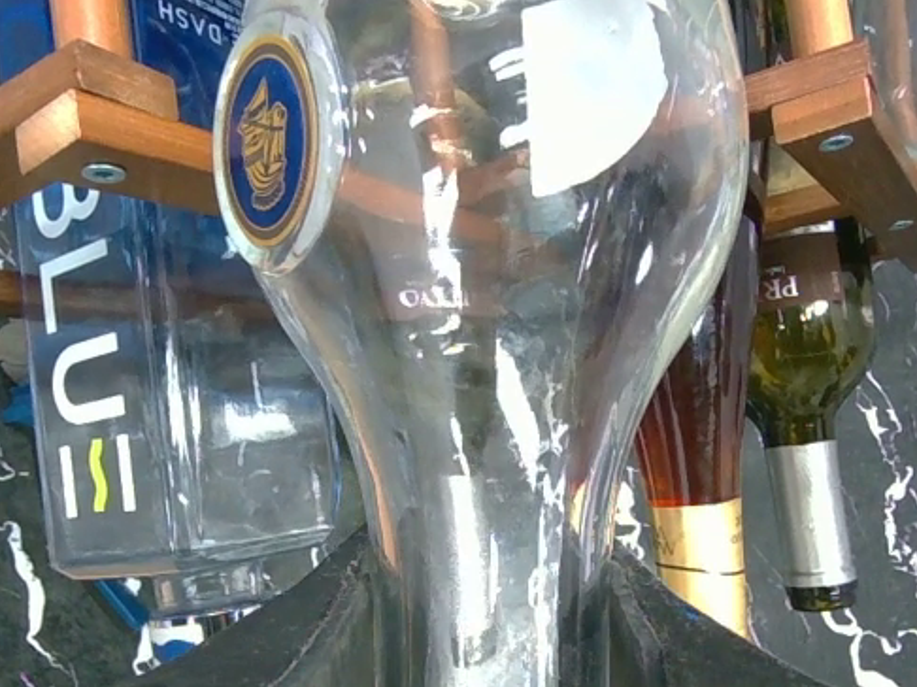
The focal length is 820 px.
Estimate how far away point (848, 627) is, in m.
0.432
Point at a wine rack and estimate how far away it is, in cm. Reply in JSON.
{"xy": [74, 125], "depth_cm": 13.4}
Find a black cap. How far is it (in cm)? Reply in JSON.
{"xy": [808, 597], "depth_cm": 33.0}
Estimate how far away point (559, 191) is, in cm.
10.0
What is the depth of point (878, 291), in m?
0.447
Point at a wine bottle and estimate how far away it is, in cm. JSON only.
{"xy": [691, 427], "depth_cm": 25.4}
